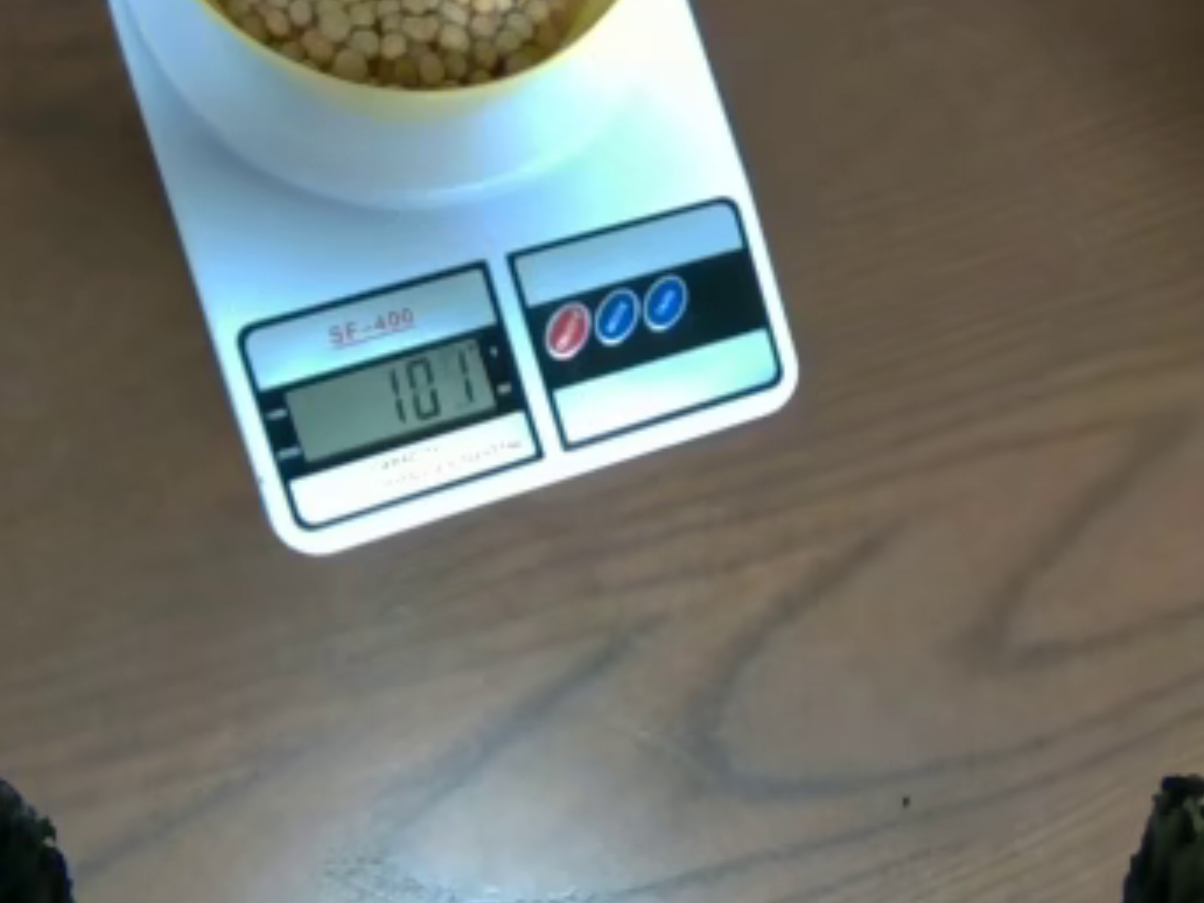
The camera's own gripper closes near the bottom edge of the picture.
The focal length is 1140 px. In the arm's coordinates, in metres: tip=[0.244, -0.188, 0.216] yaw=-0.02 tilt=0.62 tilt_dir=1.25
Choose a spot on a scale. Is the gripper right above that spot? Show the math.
Scale: pixel (498, 337)
Spot straight below the gripper: (425, 693)
Gap right in the image ≈ 0.015 m
Gap up in the image ≈ 0.095 m
Image right, in the arm's axes = (cos(yaw), sin(yaw)) = (cos(-0.02), sin(-0.02)) = (1.000, -0.020)
Image up, in the arm's axes = (-sin(yaw), cos(yaw)) = (0.020, 1.000)
Move = gap right × image right + gap up × image up = 0.015 × (1.000, -0.020) + 0.095 × (0.020, 1.000) = (0.017, 0.095) m
New position = tip + move = (0.244, -0.188) + (0.017, 0.095) = (0.261, -0.093) m
Length of the move = √(0.017² + 0.095²) = 0.097 m
Lined up (within 0.02 m)? 0.097 ≥ 0.02, so no
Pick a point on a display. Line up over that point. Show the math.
Display: pixel (428, 390)
Spot straight below the gripper: (425, 693)
Gap right in the image ≈ -0.003 m
Gap up in the image ≈ 0.081 m
Image right, in the arm's axes = (cos(yaw), sin(yaw)) = (cos(-0.02), sin(-0.02)) = (1.000, -0.020)
Image up, in the arm's axes = (-sin(yaw), cos(yaw)) = (0.020, 1.000)
Move = gap right × image right + gap up × image up = -0.003 × (1.000, -0.020) + 0.081 × (0.020, 1.000) = (-0.001, 0.081) m
New position = tip + move = (0.244, -0.188) + (-0.001, 0.081) = (0.243, -0.107) m
Length of the move = √((-0.001)² + 0.081²) = 0.081 m
Lined up before the move (within 0.02 m)? 0.081 ≥ 0.02, so no
